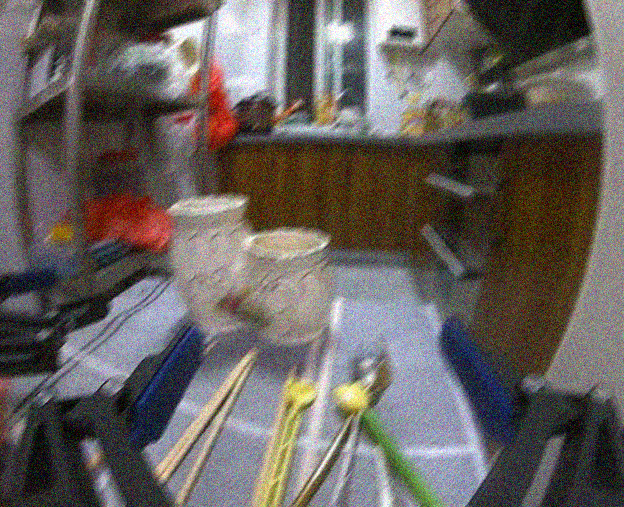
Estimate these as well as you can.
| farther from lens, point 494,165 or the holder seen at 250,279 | Point 494,165. |
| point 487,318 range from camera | 58 cm. |
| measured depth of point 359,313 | 34 cm. |
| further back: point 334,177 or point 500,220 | Point 334,177. |
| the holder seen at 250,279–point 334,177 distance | 148 cm. |
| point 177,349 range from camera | 9 cm. |
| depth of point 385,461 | 15 cm. |
